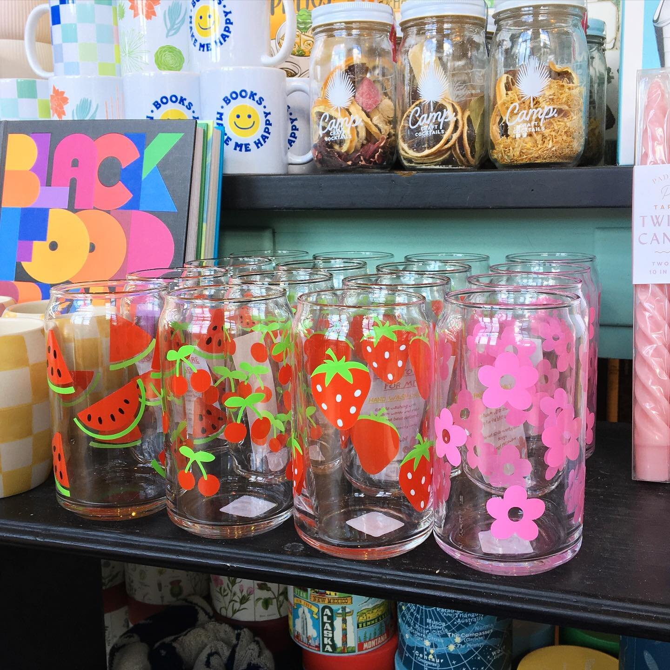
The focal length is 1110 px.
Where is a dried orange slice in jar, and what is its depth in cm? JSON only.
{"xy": [429, 129], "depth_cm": 78.6}
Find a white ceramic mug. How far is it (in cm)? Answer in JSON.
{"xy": [251, 117], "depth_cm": 85.9}
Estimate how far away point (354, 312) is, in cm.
62.3
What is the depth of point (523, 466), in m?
0.616
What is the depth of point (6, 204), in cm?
86.7
